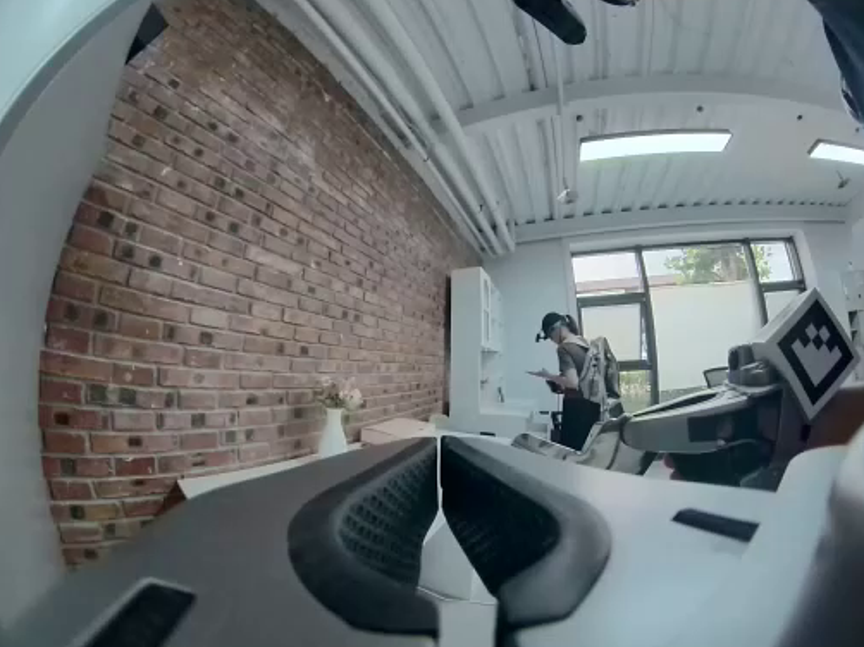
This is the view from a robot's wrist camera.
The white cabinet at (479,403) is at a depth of 199 centimetres.
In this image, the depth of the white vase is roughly 86 centimetres.
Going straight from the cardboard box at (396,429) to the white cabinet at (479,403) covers 96 centimetres.
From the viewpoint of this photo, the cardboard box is 121 centimetres away.
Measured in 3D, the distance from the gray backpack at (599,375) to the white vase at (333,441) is 156 centimetres.
